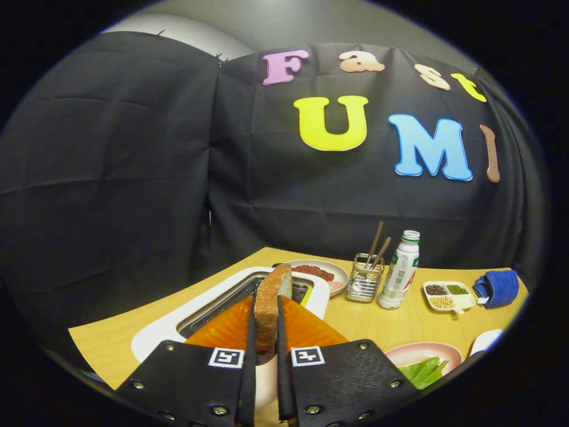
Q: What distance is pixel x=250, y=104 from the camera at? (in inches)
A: The camera is 33.0 in from pixel x=250, y=104.
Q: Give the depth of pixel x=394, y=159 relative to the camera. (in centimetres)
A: Pixel x=394, y=159 sits about 63.8 cm away.
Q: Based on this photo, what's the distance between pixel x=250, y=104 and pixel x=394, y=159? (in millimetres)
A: About 737 mm.
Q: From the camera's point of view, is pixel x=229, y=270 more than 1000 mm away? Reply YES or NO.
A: NO.
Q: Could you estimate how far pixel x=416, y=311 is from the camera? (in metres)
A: It's 0.320 m away.
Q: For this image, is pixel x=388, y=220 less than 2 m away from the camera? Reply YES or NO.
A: YES.
